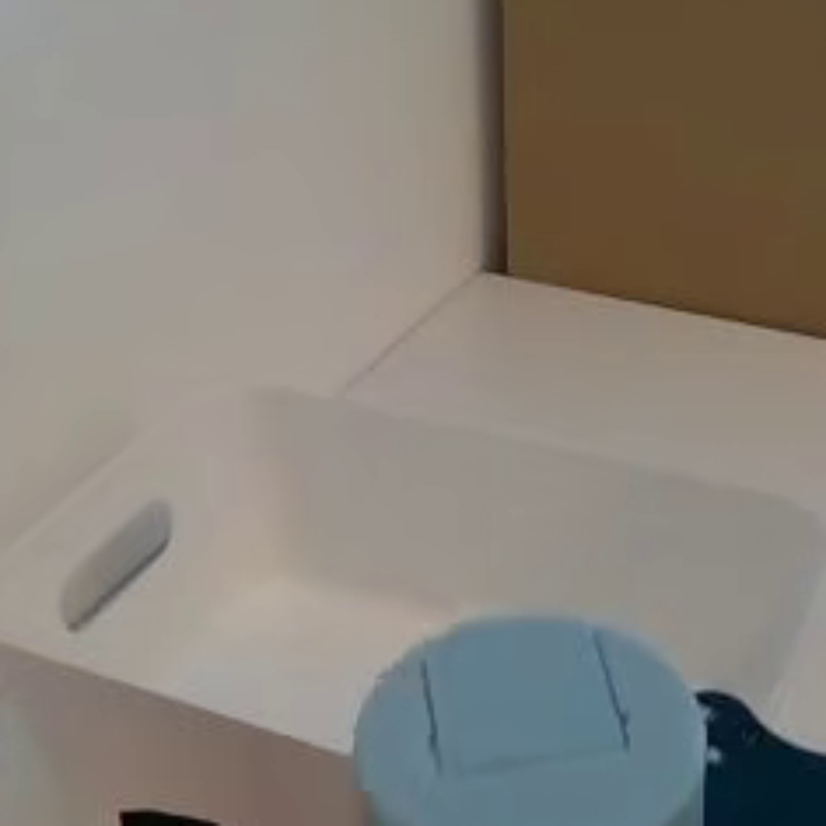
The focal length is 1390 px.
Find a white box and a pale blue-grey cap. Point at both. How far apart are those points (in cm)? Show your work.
White box: pixel (190, 631), depth ≈ 66.1 cm
Pale blue-grey cap: pixel (533, 754), depth ≈ 18.5 cm
Gap in the image plane ≈ 14.4 cm
Depth gap = 66.1 - 18.5 = 47.6 cm
Distance = sqrt(gap in the image plane^2 + depth gap^2) = sqrt(14.4^2 + 47.6^2) = 49.7 cm
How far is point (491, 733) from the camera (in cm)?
18.8
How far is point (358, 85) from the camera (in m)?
0.802
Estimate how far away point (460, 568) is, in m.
0.648
